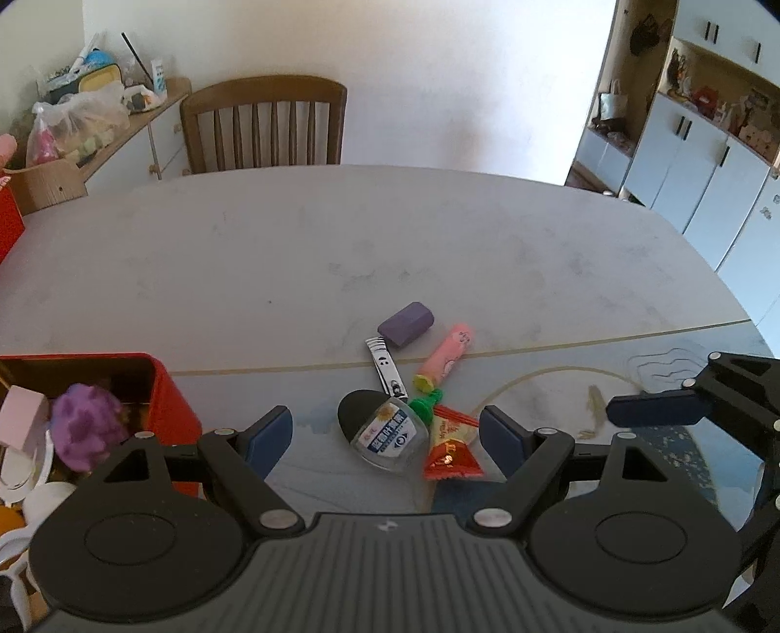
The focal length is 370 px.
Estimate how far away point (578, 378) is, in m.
0.250
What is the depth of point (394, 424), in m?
0.196
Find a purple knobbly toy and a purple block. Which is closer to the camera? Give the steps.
Purple knobbly toy: pixel (87, 427), depth ≈ 13.6 cm
Purple block: pixel (413, 322), depth ≈ 25.4 cm
Depths: 13.6 < 25.4
Answer: purple knobbly toy
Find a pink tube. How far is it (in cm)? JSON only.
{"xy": [434, 370], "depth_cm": 22.9}
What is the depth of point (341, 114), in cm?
83.3
